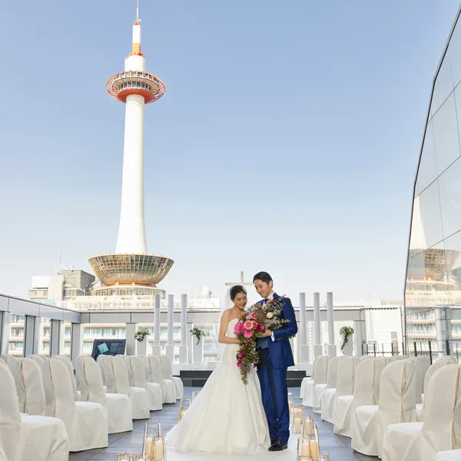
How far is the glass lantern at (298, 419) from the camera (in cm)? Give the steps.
Edges: (297, 405), (297, 434)
Actual span ≈ 31.6 cm
Apparent span = 434 - 405 = 29 px
Focal length ≈ 550 px
Depth = focal length * actual span / apparent span = 550 * 31.6 / 29 = 599.3 cm
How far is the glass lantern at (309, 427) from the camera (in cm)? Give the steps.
Edges: (309, 416), (308, 436)
Actual span ≈ 14.0 cm
Apparent span = sqrt((309 - 308)^2 + (436 - 416)^2) = 20 px
Depth = focal length * actual span / apparent span = 550 * 14.0 / 20 = 385.0 cm
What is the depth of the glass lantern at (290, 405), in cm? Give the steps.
Edges: (289, 391), (290, 420)
Actual span ≈ 35.3 cm
Apparent span = sqrt((290 - 289)^2 + (420 - 391)^2) = 29 px
Depth = focal length * actual span / apparent span = 550 * 35.3 / 29 = 669.5 cm
